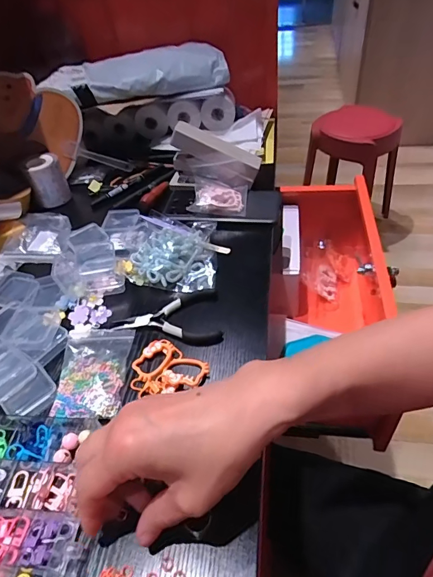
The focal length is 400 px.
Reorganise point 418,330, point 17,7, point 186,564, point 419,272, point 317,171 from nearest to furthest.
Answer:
point 186,564 → point 418,330 → point 17,7 → point 419,272 → point 317,171

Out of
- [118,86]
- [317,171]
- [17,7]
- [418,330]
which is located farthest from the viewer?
[317,171]

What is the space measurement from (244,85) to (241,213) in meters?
0.480

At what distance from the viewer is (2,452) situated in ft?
1.111

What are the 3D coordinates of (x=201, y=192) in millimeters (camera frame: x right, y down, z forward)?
(-20, -130, 550)

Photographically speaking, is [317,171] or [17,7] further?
[317,171]

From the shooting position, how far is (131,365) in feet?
1.288

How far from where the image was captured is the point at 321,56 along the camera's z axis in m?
2.445

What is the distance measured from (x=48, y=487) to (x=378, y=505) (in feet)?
1.314

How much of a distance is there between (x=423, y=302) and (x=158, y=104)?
3.530 feet

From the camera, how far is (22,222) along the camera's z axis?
54.1 cm

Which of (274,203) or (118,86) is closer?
(274,203)

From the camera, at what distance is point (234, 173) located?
566 mm

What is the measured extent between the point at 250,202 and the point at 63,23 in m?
0.477

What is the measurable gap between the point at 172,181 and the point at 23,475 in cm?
43.5

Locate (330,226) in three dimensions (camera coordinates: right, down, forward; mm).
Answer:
(200, -108, 708)

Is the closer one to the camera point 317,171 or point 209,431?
point 209,431

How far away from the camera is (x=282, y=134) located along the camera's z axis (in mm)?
2032

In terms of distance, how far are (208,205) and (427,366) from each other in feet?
1.100

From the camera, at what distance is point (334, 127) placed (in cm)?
131.4

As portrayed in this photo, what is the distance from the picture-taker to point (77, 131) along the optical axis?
2.007 feet

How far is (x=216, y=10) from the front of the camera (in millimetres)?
700

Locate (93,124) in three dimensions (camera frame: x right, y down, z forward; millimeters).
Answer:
(-208, -278, 683)
